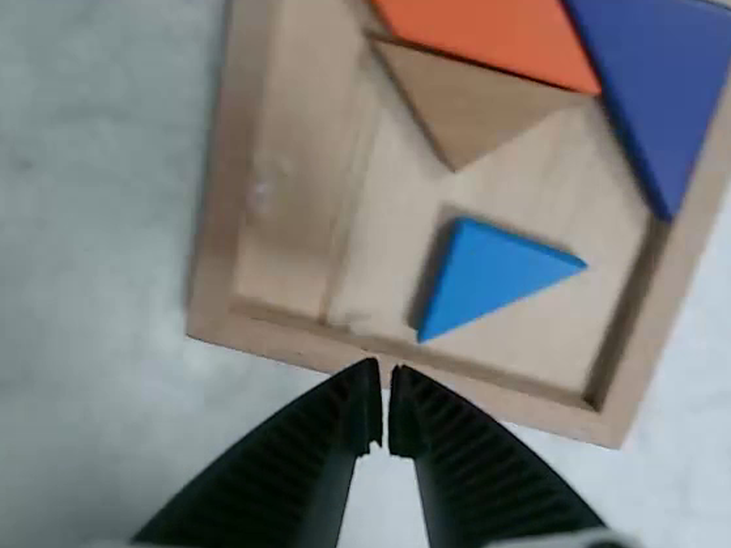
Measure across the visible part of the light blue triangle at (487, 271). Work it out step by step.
Real size ≈ 2.9 cm
Edges: (462, 215), (504, 307)
Size in pixels = sqrt((504 - 462)^2 + (307 - 215)^2) = 101 px
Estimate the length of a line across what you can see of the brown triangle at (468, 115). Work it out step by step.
Real size ≈ 2.6 cm
Edges: (454, 168), (483, 66)
Size in pixels = sqrt((483 - 454)^2 + (168 - 66)^2) = 106 px
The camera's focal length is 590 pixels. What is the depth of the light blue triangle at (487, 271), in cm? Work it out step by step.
Distance from the camera = focal length * real size / size in pixels = 590 * 2.9 / 101 = 16.9 cm
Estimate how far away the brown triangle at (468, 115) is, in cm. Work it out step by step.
Distance from the camera = focal length * real size / size in pixels = 590 * 2.6 / 106 = 14.5 cm
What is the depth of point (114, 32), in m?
0.15
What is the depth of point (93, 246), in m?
0.17
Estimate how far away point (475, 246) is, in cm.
16.4
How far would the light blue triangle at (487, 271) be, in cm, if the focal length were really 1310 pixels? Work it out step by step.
Distance from the camera = focal length * real size / size in pixels = 1310 * 2.9 / 101 = 37.6 cm
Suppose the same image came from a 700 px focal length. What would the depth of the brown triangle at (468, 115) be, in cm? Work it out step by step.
Distance from the camera = focal length * real size / size in pixels = 700 * 2.6 / 106 = 17.2 cm
